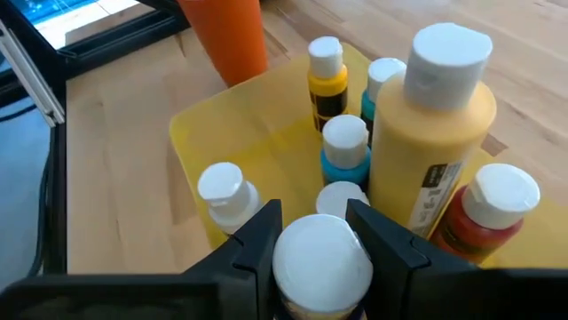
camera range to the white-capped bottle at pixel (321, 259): 8 cm
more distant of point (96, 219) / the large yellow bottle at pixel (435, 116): Point (96, 219)
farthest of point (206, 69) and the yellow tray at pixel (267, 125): Point (206, 69)
